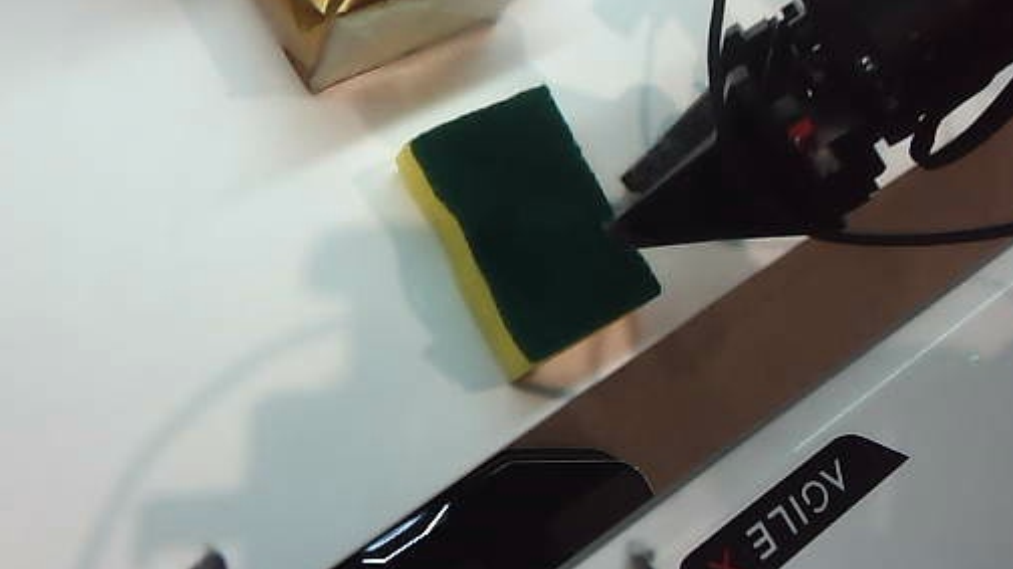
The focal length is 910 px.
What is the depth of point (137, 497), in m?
0.316
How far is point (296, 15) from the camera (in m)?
0.350
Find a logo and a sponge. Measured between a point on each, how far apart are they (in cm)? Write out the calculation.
Logo: at (784, 521), depth ≈ 39.5 cm
Sponge: at (503, 181), depth ≈ 36.9 cm
Offset in the image plane ≈ 18.9 cm
Depth offset = 39.5 − 36.9 = 2.6 cm
Distance = √(offset in the image plane² + depth offset²) = √(18.9² + 2.6²) = 19.1 cm
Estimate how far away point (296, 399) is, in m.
0.343
